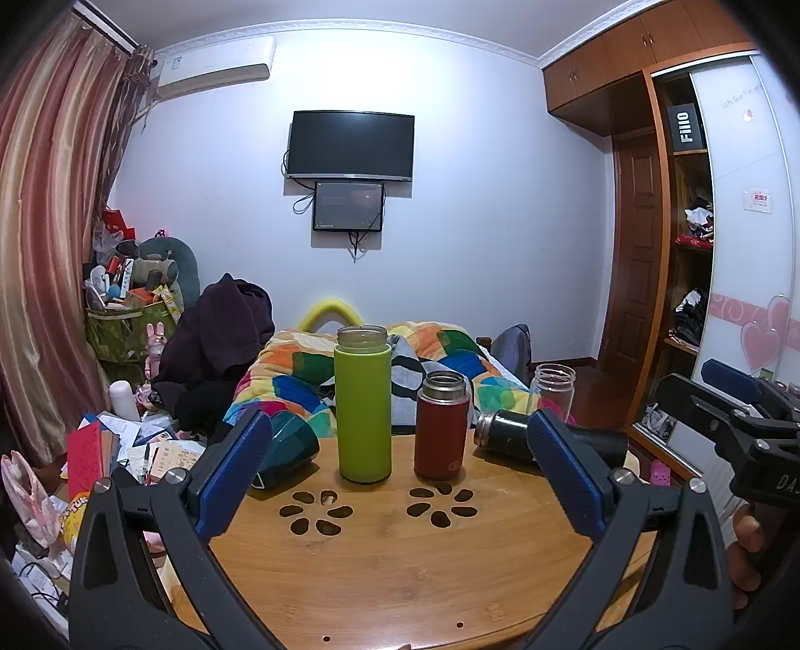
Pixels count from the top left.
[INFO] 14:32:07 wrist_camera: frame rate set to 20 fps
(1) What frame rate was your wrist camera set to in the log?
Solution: My wrist camera was set to 20 fps.
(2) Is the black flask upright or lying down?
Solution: Lying on its side
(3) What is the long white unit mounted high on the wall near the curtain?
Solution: An air conditioner
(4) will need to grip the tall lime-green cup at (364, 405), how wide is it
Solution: 2.3 inches.
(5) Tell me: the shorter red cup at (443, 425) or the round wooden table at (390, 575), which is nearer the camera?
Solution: The round wooden table.
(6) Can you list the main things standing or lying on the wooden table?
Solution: Lime-green bottle, red flask, black flask, teal cup, clear jar
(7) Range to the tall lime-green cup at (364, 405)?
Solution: 12.2 inches.
